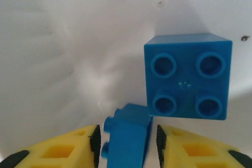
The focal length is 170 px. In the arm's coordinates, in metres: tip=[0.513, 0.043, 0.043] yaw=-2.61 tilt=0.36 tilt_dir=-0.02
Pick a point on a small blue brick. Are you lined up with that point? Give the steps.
Small blue brick: at (126, 145)
Going straight down, the gripper lands at: (129, 133)
Offset right in the picture ≈ -0.001 m
Offset up in the picture ≈ -0.005 m
Picture right, in the arm's axes = (cos(yaw), sin(yaw)) = (cos(-2.61), sin(-2.61)) = (-0.862, -0.507)
Picture up, in the arm's axes = (-sin(yaw), cos(yaw)) = (0.507, -0.862)
Move = offset right * picture right + offset up * picture up = -0.001 * (-0.862, -0.507) + (-0.005) * (0.507, -0.862) = (-0.002, 0.005) m
New position = tip + move = (0.513, 0.043) + (-0.002, 0.005) = (0.511, 0.048) m
Length of the move = sqrt((-0.002)^2 + 0.005^2) = 0.005 m
Lined up (within 0.02 m)? 0.005 < 0.02, so yes
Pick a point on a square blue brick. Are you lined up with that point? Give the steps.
Square blue brick: at (187, 77)
Going straight down, the gripper lands at: (129, 133)
Offset right in the picture ≈ 0.027 m
Offset up in the picture ≈ 0.038 m
Picture right, in the arm's axes = (cos(yaw), sin(yaw)) = (cos(-2.61), sin(-2.61)) = (-0.862, -0.507)
Picture up, in the arm's axes = (-sin(yaw), cos(yaw)) = (0.507, -0.862)
Move = offset right * picture right + offset up * picture up = 0.027 * (-0.862, -0.507) + 0.038 * (0.507, -0.862) = (-0.004, -0.046) m
New position = tip + move = (0.513, 0.043) + (-0.004, -0.046) = (0.509, -0.003) m
Length of the move = sqrt((-0.004)^2 + (-0.046)^2) = 0.046 m
Lined up (within 0.02 m)? 0.046 >= 0.02, so no
